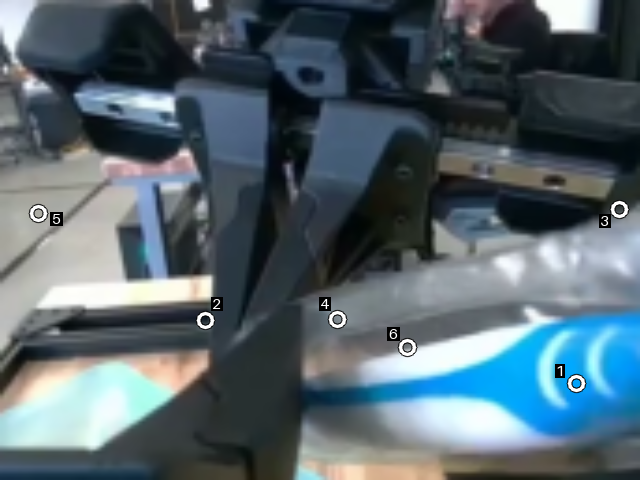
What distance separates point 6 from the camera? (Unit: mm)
roughly 83 mm
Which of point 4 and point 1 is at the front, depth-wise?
point 1
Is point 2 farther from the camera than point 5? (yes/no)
no
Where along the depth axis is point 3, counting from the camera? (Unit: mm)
roughly 163 mm
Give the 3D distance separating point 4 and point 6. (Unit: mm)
roughly 16 mm
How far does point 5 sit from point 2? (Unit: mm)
roughly 4167 mm
